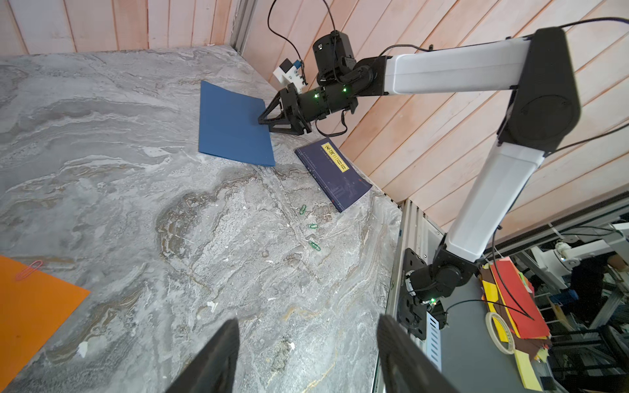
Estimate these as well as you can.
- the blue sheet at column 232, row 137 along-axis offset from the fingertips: 40 cm
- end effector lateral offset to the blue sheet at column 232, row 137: 16 cm to the left
